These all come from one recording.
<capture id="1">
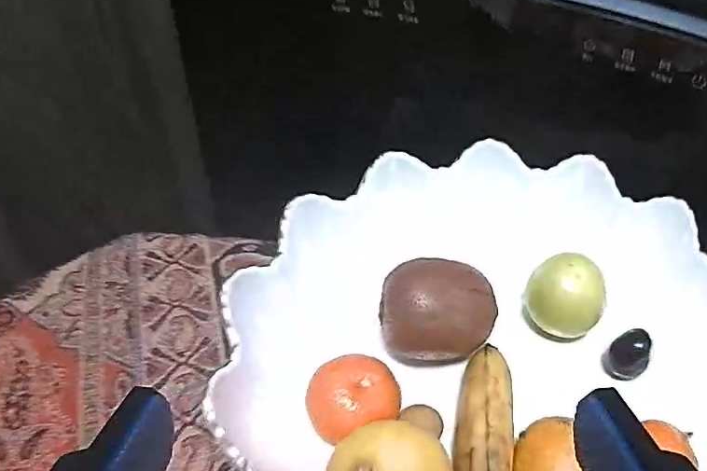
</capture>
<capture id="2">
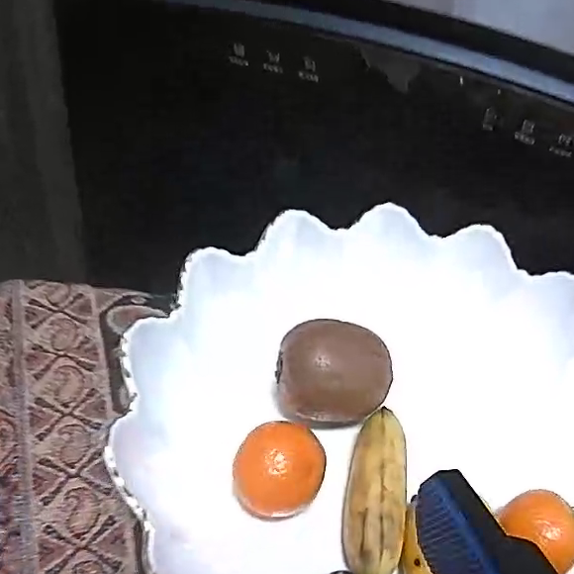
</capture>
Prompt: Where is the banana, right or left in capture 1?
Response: Right

